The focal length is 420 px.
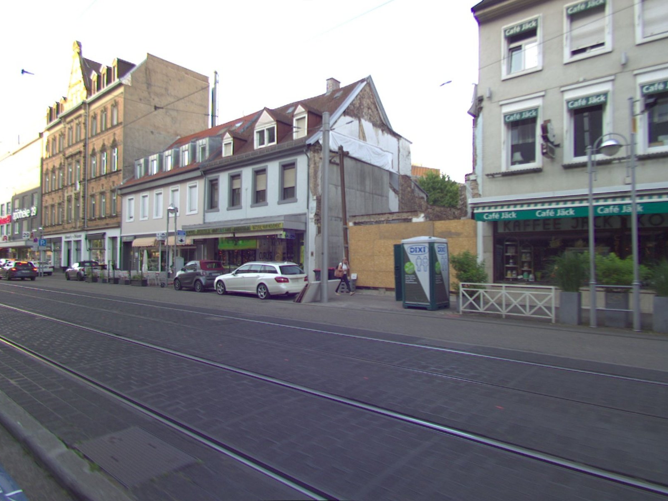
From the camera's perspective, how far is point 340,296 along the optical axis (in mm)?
18270

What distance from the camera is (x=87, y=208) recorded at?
3916 centimetres

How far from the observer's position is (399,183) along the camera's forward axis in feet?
92.0

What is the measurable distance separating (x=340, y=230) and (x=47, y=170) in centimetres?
4272

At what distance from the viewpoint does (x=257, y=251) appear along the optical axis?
77.5 ft

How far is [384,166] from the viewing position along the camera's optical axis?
2587 cm

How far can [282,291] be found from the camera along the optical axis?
16.2m

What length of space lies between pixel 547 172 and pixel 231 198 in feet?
57.1

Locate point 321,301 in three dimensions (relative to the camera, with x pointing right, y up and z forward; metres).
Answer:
(-0.48, -1.92, 16.13)

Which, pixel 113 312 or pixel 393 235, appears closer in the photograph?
pixel 113 312

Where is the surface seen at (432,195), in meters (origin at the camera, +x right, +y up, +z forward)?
(8.73, 4.79, 37.78)

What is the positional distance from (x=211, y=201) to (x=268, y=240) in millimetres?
5641

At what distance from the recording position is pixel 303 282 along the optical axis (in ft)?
56.0

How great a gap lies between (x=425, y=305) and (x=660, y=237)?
12699mm

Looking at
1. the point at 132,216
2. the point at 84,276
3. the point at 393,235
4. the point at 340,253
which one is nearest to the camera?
the point at 393,235

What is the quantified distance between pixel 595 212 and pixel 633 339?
4.49 meters

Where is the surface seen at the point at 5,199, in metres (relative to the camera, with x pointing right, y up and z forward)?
(-48.40, 7.26, 58.62)

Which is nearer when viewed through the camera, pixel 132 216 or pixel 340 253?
pixel 340 253

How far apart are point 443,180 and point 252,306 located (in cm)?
2783

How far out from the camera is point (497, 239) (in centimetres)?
1557

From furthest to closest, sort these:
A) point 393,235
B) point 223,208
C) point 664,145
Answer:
point 223,208 > point 393,235 > point 664,145

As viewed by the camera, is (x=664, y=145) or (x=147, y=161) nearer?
(x=664, y=145)

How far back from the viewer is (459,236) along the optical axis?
16.3m
